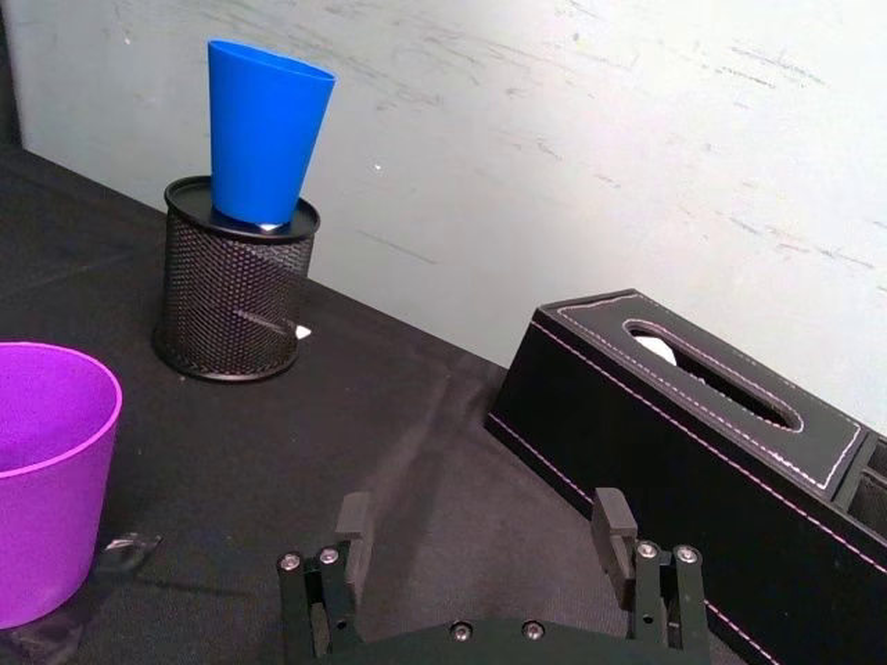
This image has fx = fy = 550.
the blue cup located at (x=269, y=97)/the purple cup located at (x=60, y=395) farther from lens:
The blue cup
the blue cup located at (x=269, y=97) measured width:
50 mm
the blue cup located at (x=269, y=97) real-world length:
92 mm
